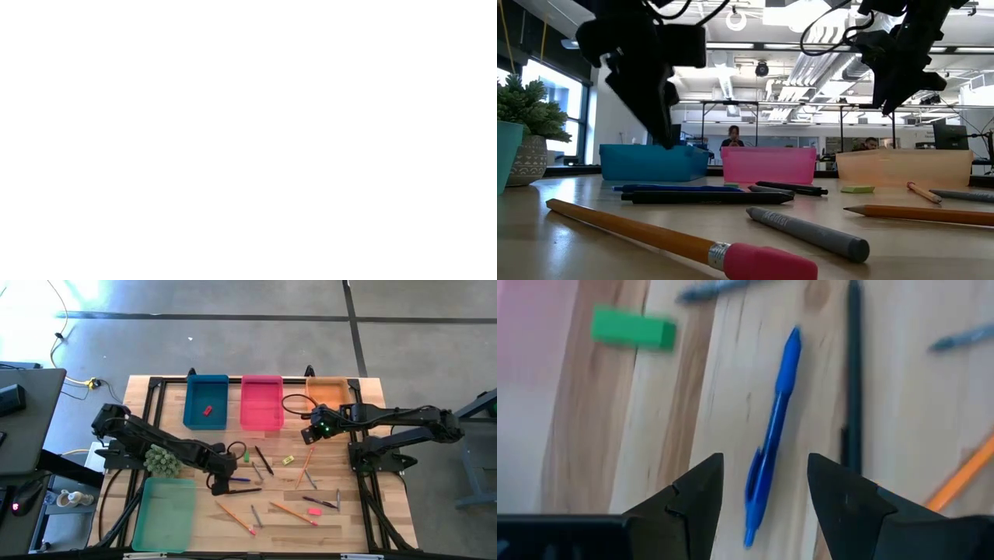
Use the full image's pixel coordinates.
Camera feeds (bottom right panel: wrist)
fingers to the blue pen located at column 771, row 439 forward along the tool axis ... 0.05 meters.
